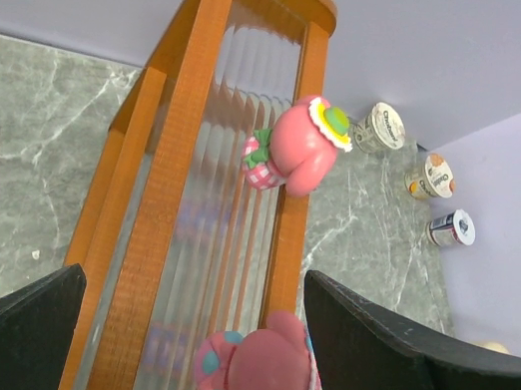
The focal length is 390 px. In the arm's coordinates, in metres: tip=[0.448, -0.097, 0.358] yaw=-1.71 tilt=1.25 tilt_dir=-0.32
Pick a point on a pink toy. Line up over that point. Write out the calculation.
Pink toy: pixel (260, 374)
Going straight down, the gripper lands at: (148, 293)
Offset right in the image ≈ 0.036 m
Offset up in the image ≈ -0.035 m
Image right, in the arm's axes = (cos(yaw), sin(yaw)) = (cos(-1.71), sin(-1.71)) = (-0.139, -0.990)
Image up, in the arm's axes = (-sin(yaw), cos(yaw)) = (0.990, -0.139)
Move = offset right × image right + offset up × image up = 0.036 × (-0.139, -0.990) + (-0.035) × (0.990, -0.139) = (-0.040, -0.031) m
Goal = tip + move = (0.448, -0.097) + (-0.040, -0.031) = (0.408, -0.128) m
Length of the move = √((-0.040)² + (-0.031)²) = 0.051 m
Lined up before the move (within 0.02 m)? 0.051 ≥ 0.02, so no
